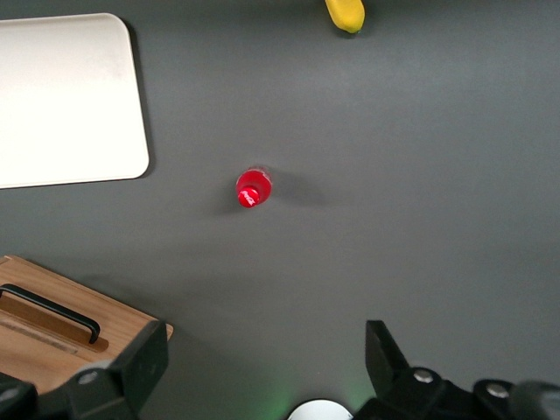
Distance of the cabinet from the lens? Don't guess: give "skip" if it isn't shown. 61.0 cm
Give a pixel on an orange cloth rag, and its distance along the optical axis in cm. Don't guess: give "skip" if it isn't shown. skip
